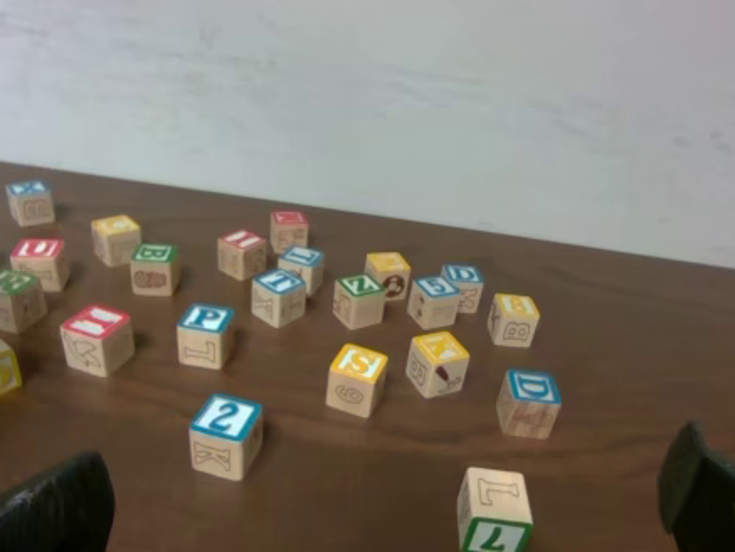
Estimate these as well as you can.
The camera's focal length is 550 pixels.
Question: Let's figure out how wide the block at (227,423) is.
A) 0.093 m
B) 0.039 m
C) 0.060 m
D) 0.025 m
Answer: B) 0.039 m

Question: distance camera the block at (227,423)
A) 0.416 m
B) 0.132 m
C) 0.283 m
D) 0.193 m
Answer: C) 0.283 m

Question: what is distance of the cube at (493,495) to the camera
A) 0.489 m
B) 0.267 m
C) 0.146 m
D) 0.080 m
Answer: B) 0.267 m

